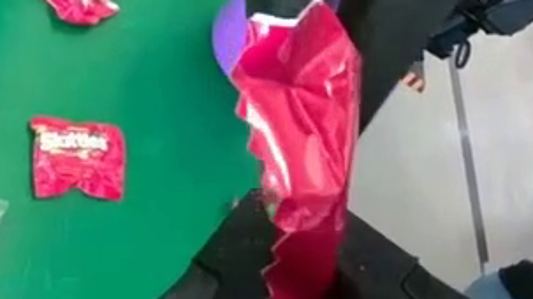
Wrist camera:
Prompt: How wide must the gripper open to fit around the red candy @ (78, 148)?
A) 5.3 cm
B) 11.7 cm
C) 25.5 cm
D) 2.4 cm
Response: A

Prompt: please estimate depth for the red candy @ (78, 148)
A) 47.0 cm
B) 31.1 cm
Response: A

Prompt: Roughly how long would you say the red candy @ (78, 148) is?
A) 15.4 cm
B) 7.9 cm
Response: B

